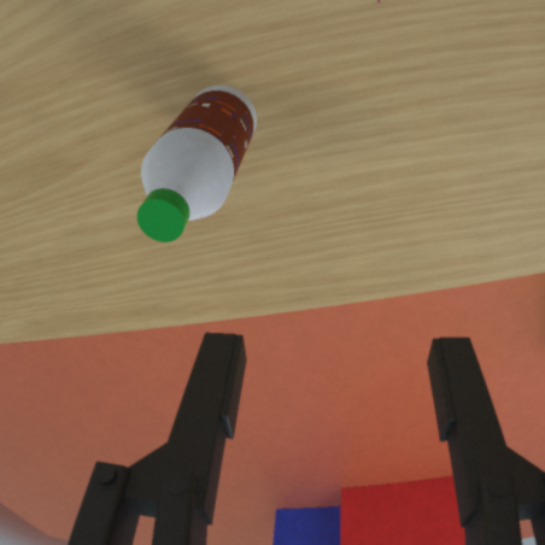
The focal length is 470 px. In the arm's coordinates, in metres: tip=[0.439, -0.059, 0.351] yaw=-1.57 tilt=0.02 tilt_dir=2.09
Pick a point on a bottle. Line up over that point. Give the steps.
Bottle: at (195, 162)
Going straight down, the gripper lands at: (340, 58)
Gap right in the picture ≈ -0.088 m
Gap up in the picture ≈ -0.035 m
Picture right, in the arm's axes = (cos(yaw), sin(yaw)) = (cos(-1.57), sin(-1.57)) = (0.001, -1.000)
Picture up, in the arm's axes = (-sin(yaw), cos(yaw)) = (1.000, 0.001)
Move = gap right * picture right + gap up * picture up = -0.088 * (0.001, -1.000) + (-0.035) * (1.000, 0.001) = (-0.035, 0.088) m
Goal = tip + move = (0.439, -0.059) + (-0.035, 0.088) = (0.404, 0.029) m
Distance to move = sqrt((-0.035)^2 + 0.088^2) = 0.095 m
Lined up already (within 0.02 m)? 0.095 >= 0.02, so no
